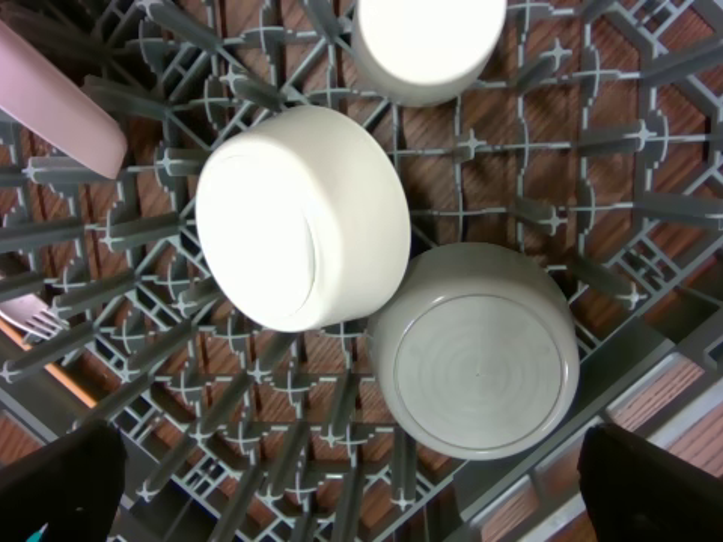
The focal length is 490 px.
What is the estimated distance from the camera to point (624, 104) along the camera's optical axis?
0.967 feet

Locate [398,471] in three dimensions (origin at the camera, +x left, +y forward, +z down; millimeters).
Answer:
(-23, 309, 127)

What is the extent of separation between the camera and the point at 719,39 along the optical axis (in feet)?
0.731

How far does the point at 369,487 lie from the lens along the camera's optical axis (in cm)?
36.3

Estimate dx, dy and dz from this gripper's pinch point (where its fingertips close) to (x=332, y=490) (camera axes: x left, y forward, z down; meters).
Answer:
(0.020, 0.271, 0.130)

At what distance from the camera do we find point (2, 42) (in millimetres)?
161

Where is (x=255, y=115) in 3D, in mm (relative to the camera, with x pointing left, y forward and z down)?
(68, 311, -100)

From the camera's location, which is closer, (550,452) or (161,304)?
(550,452)

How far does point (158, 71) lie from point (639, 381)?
0.338m

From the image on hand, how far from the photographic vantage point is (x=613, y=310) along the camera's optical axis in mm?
314

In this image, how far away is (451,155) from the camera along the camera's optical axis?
1.011ft

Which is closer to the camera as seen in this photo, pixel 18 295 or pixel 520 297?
pixel 520 297

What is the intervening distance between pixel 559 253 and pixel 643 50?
0.125m

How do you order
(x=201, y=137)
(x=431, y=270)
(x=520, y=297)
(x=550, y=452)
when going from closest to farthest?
1. (x=520, y=297)
2. (x=431, y=270)
3. (x=550, y=452)
4. (x=201, y=137)

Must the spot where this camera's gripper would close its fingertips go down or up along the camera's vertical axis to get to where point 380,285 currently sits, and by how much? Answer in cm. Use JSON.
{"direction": "up", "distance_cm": 2.7}

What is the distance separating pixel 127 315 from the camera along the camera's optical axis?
13.65 inches

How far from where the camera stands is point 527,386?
0.797ft

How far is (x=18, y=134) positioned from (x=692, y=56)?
1.320 ft

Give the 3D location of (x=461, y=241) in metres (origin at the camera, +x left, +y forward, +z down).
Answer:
(-0.064, 0.317, -0.019)

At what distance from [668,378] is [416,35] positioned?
0.704 feet

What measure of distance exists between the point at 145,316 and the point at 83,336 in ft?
0.139

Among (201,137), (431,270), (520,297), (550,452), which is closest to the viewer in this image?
(520,297)

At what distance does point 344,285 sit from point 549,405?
4.67 inches

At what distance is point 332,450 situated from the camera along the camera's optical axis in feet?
1.186

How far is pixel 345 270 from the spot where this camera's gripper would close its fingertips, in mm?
132

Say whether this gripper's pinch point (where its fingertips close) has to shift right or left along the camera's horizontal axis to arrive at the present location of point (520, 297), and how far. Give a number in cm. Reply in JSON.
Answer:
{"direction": "right", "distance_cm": 7.8}

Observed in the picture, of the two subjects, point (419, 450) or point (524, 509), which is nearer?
point (524, 509)
